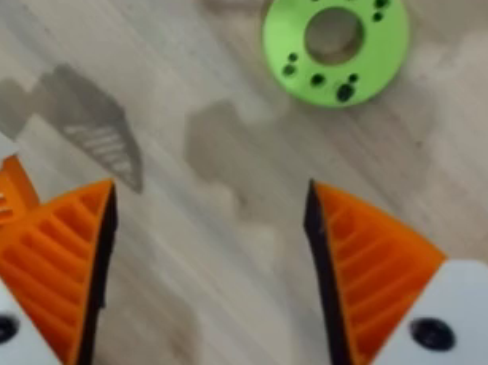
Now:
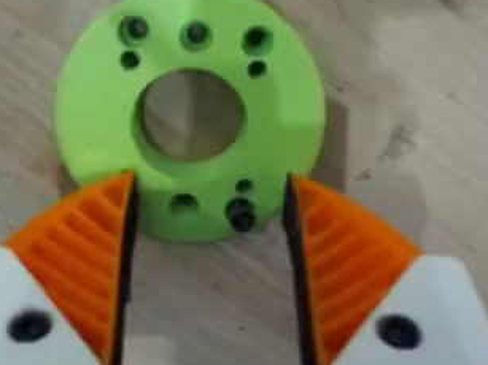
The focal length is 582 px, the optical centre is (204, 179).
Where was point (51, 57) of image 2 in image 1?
out of view
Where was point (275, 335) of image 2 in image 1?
[349, 170]
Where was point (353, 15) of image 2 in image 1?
out of view
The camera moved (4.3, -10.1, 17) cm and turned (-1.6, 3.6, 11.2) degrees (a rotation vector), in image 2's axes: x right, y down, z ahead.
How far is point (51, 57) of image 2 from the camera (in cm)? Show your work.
Match in image 1: out of view, so can't triangulate
Estimated depth ≈ 20.4 cm
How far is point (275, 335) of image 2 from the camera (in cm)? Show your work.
Match in image 1: (349, 170)
Lens distortion: small
Corrected for the turn = (349, 170) rotated by (1.6, -3.6, -11.2) degrees = (305, 130)
Parallax in y = 130 − 335 = -205 px
Pixels from centre = 130 − 179 = -49 px
Depth = (focal length × move down − pixels from centre × move ahead) / parallax = (582 × (-10.1) − (-49) × 17) / (-205) = (-5878.2 − (-833)) / (-205) = -5045.2 / (-205) = 24.6 cm
